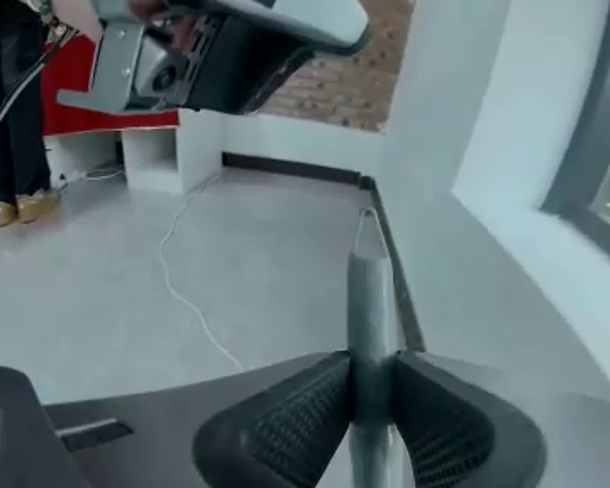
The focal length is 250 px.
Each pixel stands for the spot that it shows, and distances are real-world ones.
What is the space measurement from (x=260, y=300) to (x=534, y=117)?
0.780 metres

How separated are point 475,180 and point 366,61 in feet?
3.902

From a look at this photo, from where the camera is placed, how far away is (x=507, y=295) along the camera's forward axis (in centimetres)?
25.2

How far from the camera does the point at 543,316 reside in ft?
0.627

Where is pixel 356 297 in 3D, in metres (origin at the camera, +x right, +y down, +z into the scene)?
(0.020, 0.022, 0.104)

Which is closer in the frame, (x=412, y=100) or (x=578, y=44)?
(x=578, y=44)

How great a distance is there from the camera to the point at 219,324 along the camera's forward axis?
0.633 metres

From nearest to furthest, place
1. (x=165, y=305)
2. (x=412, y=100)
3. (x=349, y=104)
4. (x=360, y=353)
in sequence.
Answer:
(x=360, y=353) < (x=165, y=305) < (x=412, y=100) < (x=349, y=104)

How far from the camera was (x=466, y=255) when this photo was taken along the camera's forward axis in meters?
0.364

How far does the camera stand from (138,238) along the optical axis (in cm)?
90.7

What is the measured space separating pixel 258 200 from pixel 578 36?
126.5 centimetres

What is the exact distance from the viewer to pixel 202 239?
0.931m

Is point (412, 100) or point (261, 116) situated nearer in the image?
point (412, 100)

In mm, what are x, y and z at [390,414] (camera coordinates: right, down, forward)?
(33, 74, 96)

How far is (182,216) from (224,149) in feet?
2.315

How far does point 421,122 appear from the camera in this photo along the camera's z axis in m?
0.708

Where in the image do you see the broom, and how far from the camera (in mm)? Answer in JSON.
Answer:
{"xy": [370, 271], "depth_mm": 101}

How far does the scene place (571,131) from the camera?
320 millimetres
